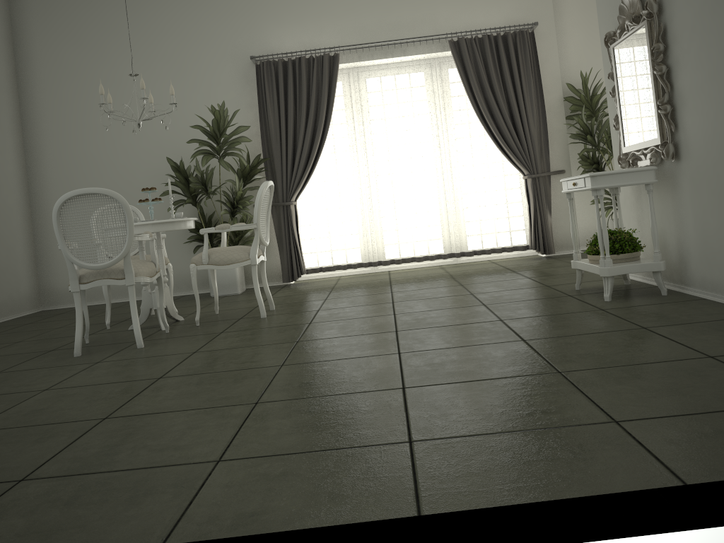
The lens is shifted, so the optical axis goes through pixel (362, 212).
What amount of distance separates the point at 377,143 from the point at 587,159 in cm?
238

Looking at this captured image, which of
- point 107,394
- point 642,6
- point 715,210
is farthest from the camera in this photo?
point 642,6

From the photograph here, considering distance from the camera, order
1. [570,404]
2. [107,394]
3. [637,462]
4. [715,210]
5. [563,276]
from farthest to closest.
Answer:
[563,276] → [715,210] → [107,394] → [570,404] → [637,462]

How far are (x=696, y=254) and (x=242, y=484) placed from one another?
3125mm

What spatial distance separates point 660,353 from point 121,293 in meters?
6.36

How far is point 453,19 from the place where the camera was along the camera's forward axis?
7.30 metres

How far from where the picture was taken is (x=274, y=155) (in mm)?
7104

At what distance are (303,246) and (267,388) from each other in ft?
15.2

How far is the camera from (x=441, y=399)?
2.26 meters

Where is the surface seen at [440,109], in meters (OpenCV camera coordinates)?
(0.91, -1.19, 7.27)

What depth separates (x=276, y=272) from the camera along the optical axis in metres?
7.35

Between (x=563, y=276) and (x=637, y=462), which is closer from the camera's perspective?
(x=637, y=462)

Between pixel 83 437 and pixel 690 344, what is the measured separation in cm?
245

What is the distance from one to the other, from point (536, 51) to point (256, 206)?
4.00m

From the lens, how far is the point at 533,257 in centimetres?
732

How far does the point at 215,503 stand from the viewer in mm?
1601

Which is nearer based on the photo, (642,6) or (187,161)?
(642,6)

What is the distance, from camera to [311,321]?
14.4 ft

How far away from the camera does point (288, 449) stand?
6.34ft

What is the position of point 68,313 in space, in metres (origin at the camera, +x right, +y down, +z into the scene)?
(-3.17, 1.09, 6.73)

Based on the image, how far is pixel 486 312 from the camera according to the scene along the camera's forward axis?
3947 mm

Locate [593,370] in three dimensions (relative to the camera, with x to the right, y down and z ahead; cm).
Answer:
(90, 61, 242)

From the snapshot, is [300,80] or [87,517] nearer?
[87,517]
